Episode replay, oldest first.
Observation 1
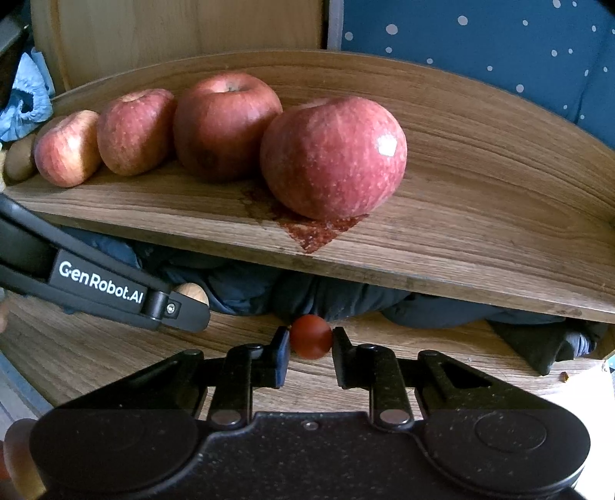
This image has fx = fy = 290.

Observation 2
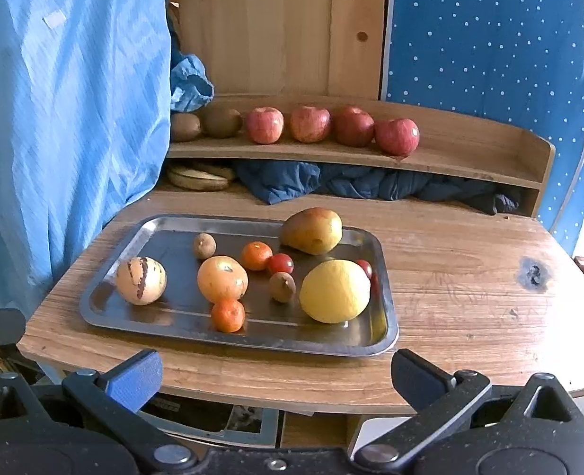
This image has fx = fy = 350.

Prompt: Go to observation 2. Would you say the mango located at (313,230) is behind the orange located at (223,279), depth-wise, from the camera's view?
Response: Yes

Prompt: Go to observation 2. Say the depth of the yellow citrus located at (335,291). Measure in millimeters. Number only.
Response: 297

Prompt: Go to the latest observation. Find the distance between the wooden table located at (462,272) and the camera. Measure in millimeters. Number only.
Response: 397

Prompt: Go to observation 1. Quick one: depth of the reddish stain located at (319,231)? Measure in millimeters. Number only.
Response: 139

